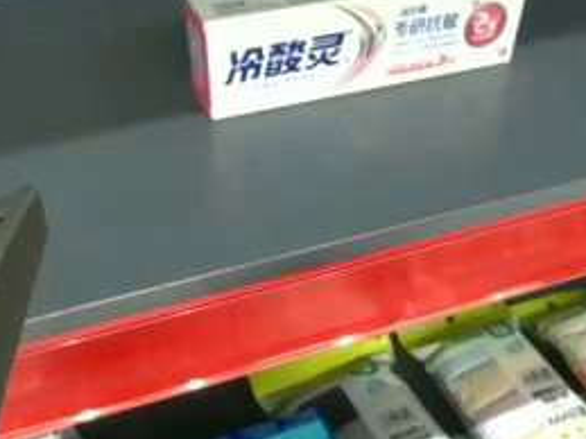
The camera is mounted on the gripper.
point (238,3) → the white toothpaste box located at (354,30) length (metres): 0.065
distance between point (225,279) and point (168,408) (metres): 0.479
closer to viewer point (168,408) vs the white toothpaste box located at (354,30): white toothpaste box located at (354,30)
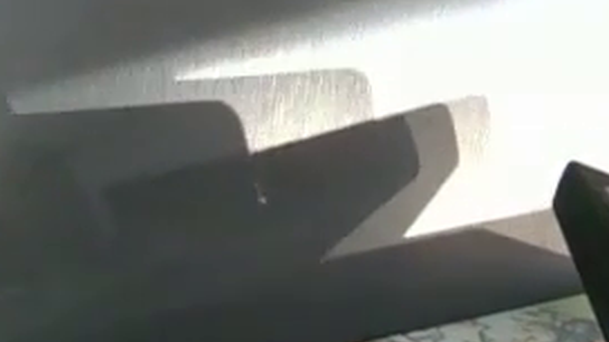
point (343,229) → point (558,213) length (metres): 0.040
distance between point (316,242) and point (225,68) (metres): 0.040
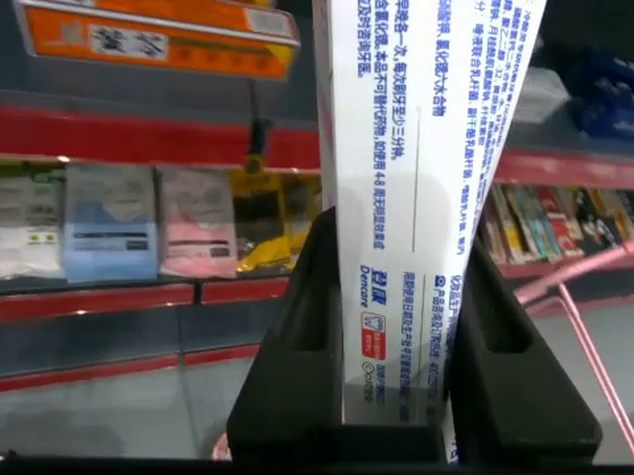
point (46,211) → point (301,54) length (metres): 0.474
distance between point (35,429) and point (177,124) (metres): 0.906
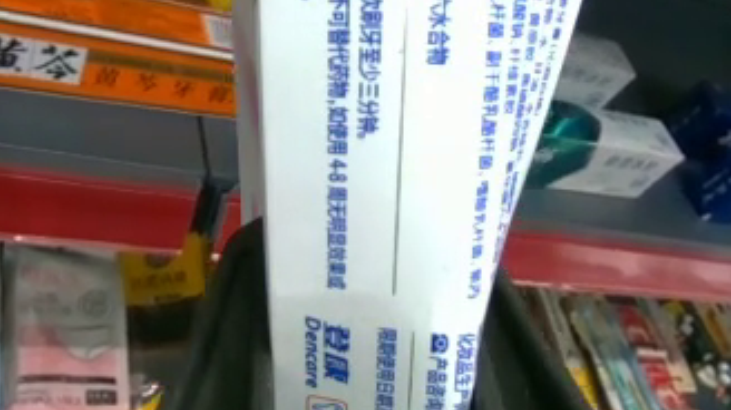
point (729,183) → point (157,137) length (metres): 0.475
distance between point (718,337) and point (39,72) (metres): 1.305
